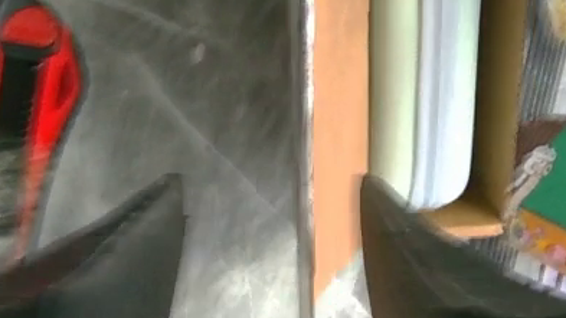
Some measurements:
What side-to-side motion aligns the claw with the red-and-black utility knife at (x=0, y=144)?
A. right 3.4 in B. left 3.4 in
B.
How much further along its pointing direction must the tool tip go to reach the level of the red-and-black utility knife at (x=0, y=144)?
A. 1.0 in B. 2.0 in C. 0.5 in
A.
